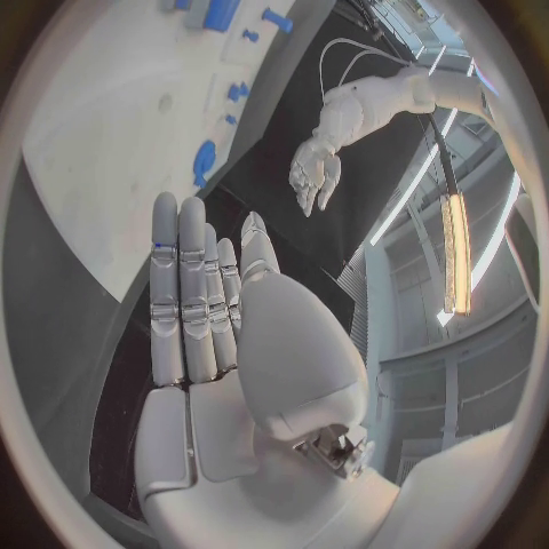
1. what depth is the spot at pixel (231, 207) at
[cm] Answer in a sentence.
That's 91.2 centimetres.
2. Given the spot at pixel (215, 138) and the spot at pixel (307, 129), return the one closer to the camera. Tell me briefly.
Going with the spot at pixel (215, 138).
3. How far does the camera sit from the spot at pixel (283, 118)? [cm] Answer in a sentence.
The depth is 55.1 centimetres.
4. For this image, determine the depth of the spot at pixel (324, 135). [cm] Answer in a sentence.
It's 27.6 centimetres away.
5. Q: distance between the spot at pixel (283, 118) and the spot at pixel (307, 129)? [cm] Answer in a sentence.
I'd say 11.5 centimetres.
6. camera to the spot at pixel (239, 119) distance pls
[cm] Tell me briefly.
Roughly 28.6 centimetres from the viewpoint.
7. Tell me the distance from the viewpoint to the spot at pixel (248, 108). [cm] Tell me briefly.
Estimated at 29.1 centimetres.
